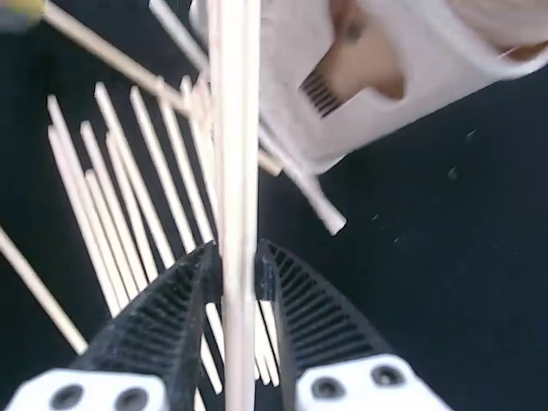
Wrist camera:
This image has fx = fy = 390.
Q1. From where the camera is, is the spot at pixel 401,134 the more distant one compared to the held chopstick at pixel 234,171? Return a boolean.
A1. true

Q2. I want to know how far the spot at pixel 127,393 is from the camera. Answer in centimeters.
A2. I'd say 7.4 centimeters.

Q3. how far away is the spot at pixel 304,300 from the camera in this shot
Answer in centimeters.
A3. Maybe 10.3 centimeters.

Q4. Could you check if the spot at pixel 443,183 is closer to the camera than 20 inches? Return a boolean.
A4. true

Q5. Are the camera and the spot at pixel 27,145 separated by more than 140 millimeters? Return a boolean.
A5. true

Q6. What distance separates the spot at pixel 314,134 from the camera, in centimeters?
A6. Looks like 25.4 centimeters.

